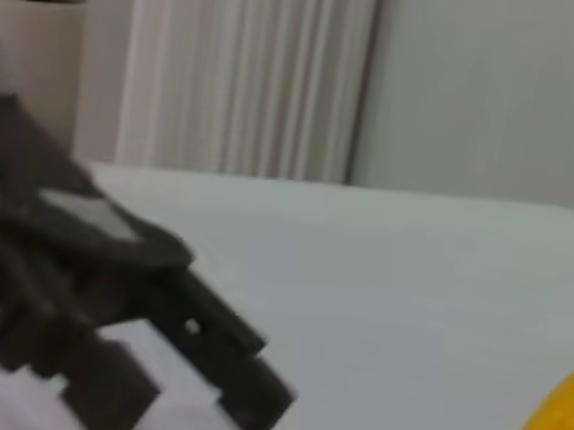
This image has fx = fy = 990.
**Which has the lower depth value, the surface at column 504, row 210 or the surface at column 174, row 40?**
surface at column 504, row 210

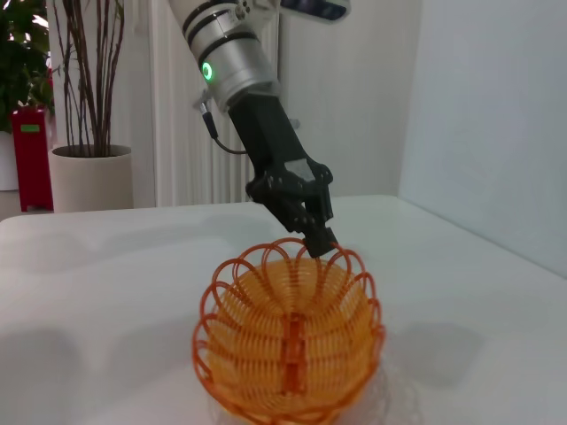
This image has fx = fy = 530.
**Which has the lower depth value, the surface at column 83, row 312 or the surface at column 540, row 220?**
surface at column 83, row 312

